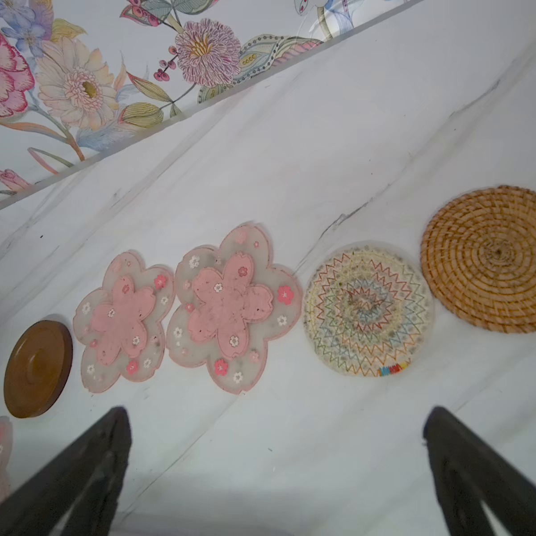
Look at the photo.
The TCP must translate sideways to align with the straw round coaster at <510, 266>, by 18 cm to the right.
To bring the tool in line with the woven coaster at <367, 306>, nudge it right.
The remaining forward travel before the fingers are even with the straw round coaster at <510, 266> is 13 cm.
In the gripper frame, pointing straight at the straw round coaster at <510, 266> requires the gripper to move down.
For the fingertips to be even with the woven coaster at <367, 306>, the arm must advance 14 cm.
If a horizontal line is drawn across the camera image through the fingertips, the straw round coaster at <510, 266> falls above it.
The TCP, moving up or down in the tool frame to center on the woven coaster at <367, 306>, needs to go 6 cm down.
